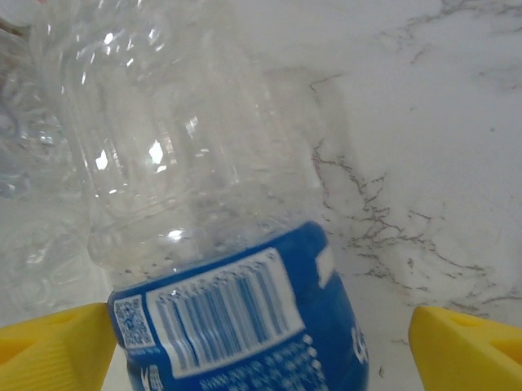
Input: Vertically, in the tool's frame, how far is it from the tool tip's line to the bottle seen at (229, 299)? Use centimeters. Use a full sentence.
Output: In the gripper's own frame, the bottle seen at (229, 299)'s up/down displacement from the approach line is 2.4 cm up.
Input: Give me the side offset to the bottle seen at (229, 299), measured from the fingertips. Use centimeters. Use a full sentence.
Output: Measured left/right from the fingertips, the bottle seen at (229, 299) sits 0.7 cm to the left.
